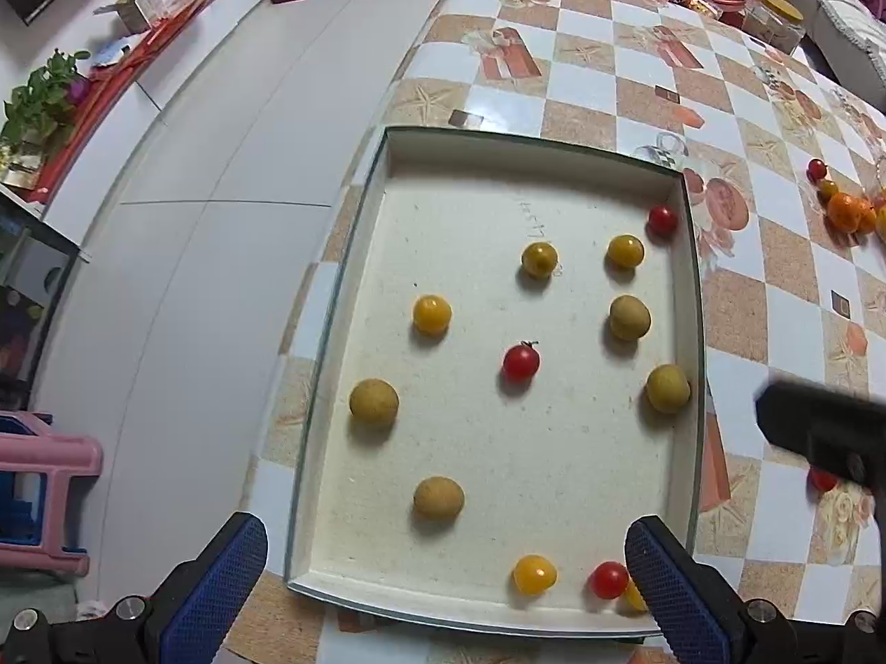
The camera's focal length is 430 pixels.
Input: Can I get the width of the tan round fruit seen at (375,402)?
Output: About 2.6 cm
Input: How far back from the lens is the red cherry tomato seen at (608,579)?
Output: About 20.5 cm
